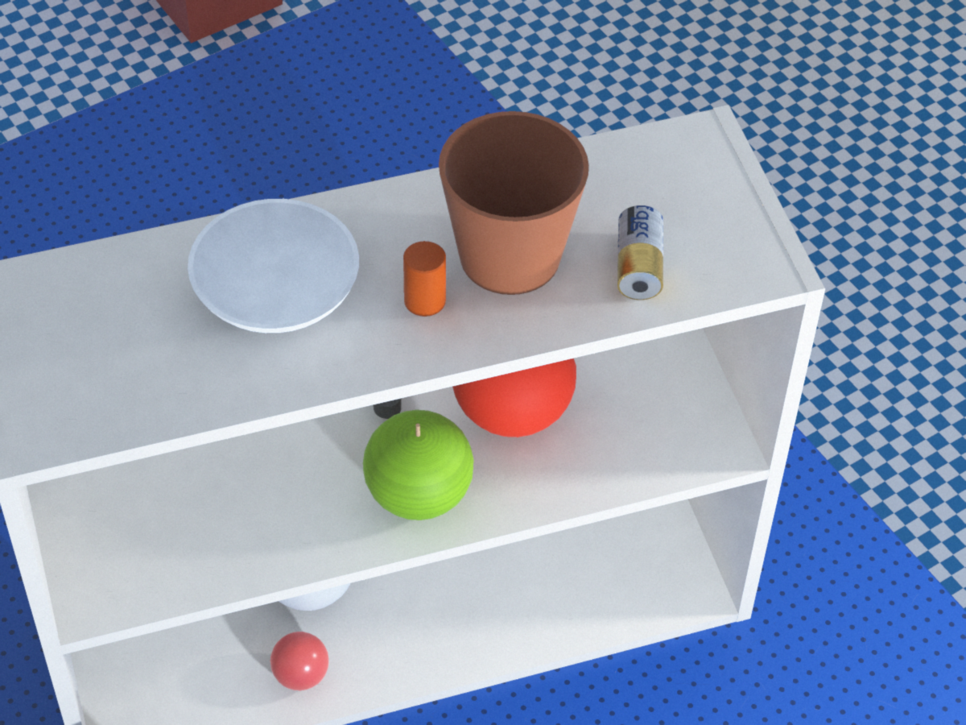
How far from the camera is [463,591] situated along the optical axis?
1.495m

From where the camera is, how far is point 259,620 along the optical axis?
58.19 inches

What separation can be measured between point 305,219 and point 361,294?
0.055 m

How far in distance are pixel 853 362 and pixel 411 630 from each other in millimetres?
1179

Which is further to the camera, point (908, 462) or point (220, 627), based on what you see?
point (908, 462)

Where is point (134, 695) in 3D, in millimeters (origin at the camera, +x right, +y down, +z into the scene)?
(-238, 227, 1440)

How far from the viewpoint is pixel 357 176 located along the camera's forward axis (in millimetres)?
1753

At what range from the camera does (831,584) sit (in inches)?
59.71

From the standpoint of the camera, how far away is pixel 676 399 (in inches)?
54.41

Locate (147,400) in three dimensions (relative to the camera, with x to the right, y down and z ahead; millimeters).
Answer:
(-183, 21, 1153)

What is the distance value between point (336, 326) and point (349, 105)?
648mm

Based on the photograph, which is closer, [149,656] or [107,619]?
[107,619]

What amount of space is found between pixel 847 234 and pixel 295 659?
1.416 meters

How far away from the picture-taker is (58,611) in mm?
1275

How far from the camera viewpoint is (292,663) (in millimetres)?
1416

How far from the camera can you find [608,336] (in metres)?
1.187

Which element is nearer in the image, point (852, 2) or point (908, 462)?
point (908, 462)
